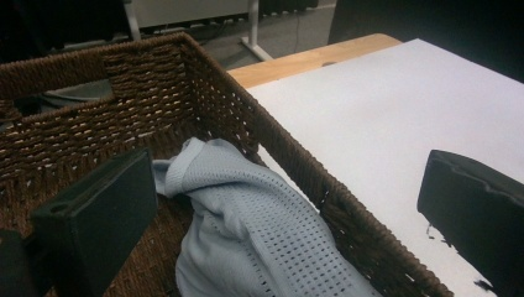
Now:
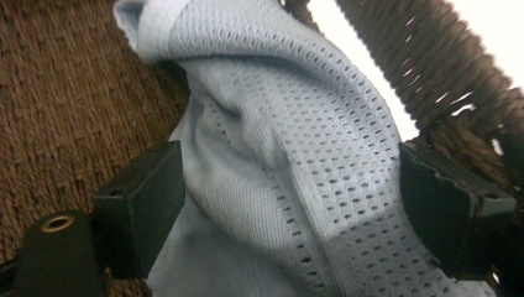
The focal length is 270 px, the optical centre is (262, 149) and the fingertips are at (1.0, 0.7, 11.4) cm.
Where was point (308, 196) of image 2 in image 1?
[260, 248]
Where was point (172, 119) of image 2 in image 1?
[179, 234]
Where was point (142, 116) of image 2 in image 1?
[159, 236]
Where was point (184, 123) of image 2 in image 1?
[191, 230]
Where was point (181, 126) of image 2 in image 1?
[189, 233]
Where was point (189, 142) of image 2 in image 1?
[195, 239]
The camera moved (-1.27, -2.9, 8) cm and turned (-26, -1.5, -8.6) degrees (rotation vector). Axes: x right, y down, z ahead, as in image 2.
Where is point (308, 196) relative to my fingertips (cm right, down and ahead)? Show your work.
Same point in image 1: (260, 248)
Lens distortion: small
Without the rotation = (260, 248) rotated by (26, 1.5, 8.6) degrees = (262, 121)
Parallax in y = 121 - 196 = -75 px
Pixels from centre = 121 - 149 = -28 px
Depth = (focal length × move down - pixels from centre × move ahead) / parallax = (270 × (-2.9) - (-28) × 8) / (-75) = (-783 - (-224)) / (-75) = -559 / (-75) = 7.5 cm
Right of the camera = (x - centre x) × depth / focal length = (308 - 262) × 7.5 / 270 = 1.3 cm
Down from the camera = (y - centre y) × depth / focal length = (196 - 149) × 7.5 / 270 = 1.3 cm
From the fingertips = (right, down, depth) - fingertips = (1.3, 1.3, 7.5) - (1.0, 0.7, 11.4) = (0.3, 0.6, -3.9) cm
If I closed now, would that point be between the fingertips? maybe
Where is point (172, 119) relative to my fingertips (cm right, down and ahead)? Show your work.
Same point in image 1: (179, 234)
Lens distortion: small, but the parallax is too slight for a reliable depth
Estimated depth ≈ 17.7 cm
Right of the camera = (x - centre x) × depth / focal length = (172 - 262) × 17.7 / 270 = -5.9 cm
Down from the camera = (y - centre y) × depth / focal length = (119 - 149) × 17.7 / 270 = -2.0 cm
From the fingertips = (right, down, depth) - fingertips = (-5.9, -2.0, 17.7) - (1.0, 0.7, 11.4) = (-6.9, -2.7, 6.3) cm
If I closed now, would that point be between the fingertips? no
